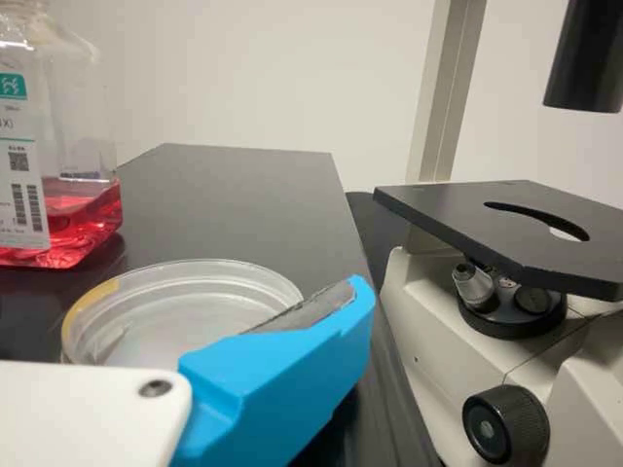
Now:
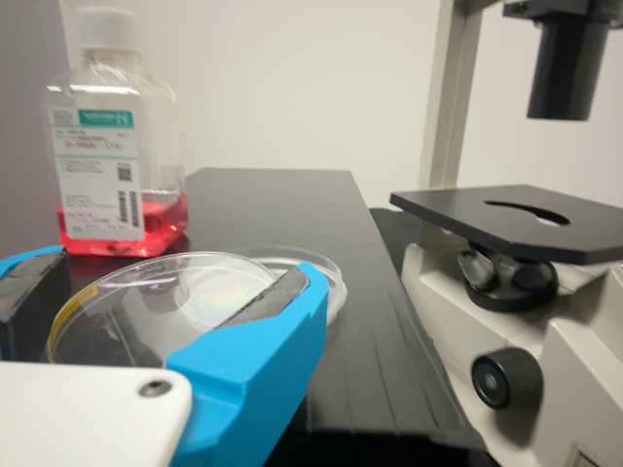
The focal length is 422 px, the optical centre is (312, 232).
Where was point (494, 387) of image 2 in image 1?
[491, 438]
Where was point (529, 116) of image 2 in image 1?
[545, 104]
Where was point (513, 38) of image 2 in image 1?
[511, 15]
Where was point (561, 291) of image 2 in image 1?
[570, 314]
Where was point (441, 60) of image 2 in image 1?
[440, 31]
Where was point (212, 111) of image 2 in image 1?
[183, 80]
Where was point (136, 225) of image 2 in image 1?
[39, 228]
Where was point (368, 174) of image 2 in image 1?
[351, 157]
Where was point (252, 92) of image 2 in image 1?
[227, 62]
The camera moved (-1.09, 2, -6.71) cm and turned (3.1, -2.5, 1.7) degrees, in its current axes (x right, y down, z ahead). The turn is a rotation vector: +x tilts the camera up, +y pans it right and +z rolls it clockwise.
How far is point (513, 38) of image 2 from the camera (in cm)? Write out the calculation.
In image 1: (511, 15)
Lens distortion: small
With the camera's turn undone = (511, 15) rotated by (-3.1, 2.5, -1.7) degrees = (522, 33)
Parallax in x = 522 - 513 = 9 px, too small to triangulate
Depth ≈ 101.7 cm
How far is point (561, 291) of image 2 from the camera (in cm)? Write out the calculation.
In image 1: (570, 314)
Lens distortion: small
With the camera's turn undone = (570, 314) rotated by (-3.1, 2.5, -1.7) degrees = (602, 332)
Parallax in x = 602 - 561 = 41 px
Pixels from centre = 602 - 312 = 290 px
Depth = (focal length × move right - pixels from centre × move ahead) / parallax = (422 × (-1.09) - 290 × (-6.71)) / 41 = (-459.98 - (-1945.9)) / 41 = 1485.92 / 41 = 36.2 cm
